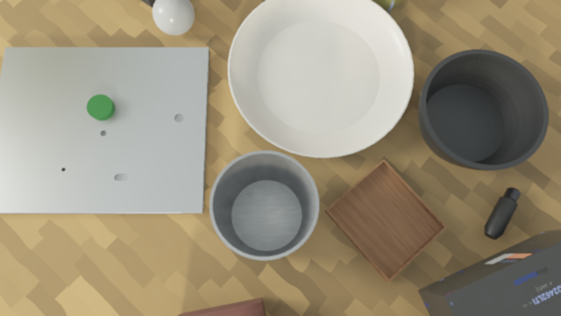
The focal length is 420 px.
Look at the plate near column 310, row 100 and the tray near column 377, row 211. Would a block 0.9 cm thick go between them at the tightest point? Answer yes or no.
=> yes
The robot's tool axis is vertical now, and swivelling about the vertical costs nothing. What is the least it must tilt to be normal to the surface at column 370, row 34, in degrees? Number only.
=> 24
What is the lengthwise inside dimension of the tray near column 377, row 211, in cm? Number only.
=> 8.5
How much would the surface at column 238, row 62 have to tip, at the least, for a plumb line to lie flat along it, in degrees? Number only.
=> 55
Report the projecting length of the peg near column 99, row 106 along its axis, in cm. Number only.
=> 0.8
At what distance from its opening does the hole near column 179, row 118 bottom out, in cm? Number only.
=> 0.4
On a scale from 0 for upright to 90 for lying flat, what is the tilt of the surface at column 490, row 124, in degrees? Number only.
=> 90
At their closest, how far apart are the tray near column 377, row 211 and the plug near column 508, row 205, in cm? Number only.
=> 3.7
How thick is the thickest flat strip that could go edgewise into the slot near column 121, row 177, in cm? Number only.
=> 0.7
